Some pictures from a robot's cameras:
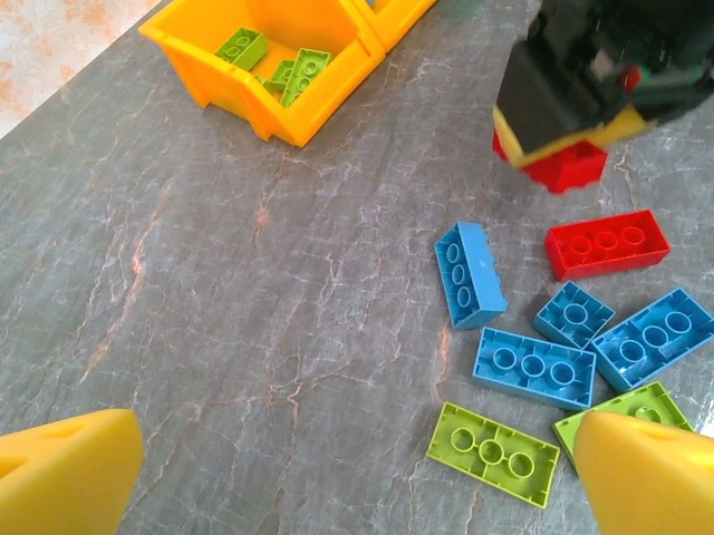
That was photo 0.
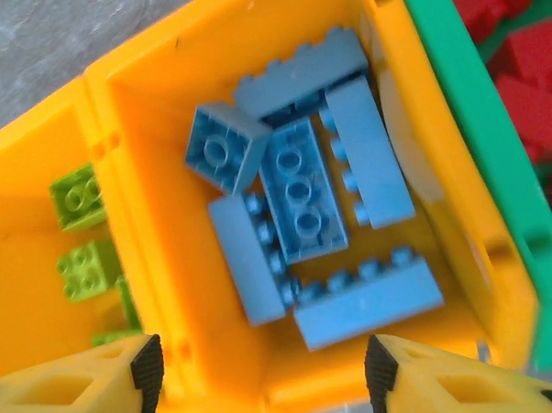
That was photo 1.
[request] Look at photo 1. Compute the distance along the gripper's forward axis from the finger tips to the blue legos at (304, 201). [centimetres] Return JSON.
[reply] {"result_cm": 9.3}
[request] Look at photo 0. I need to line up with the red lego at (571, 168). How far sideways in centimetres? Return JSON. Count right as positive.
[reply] {"right_cm": 12.4}
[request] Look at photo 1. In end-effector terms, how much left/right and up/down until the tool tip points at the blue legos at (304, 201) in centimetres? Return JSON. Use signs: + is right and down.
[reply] {"right_cm": 2.0, "down_cm": -0.2}
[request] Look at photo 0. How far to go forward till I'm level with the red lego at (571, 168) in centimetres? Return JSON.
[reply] {"result_cm": 18.6}
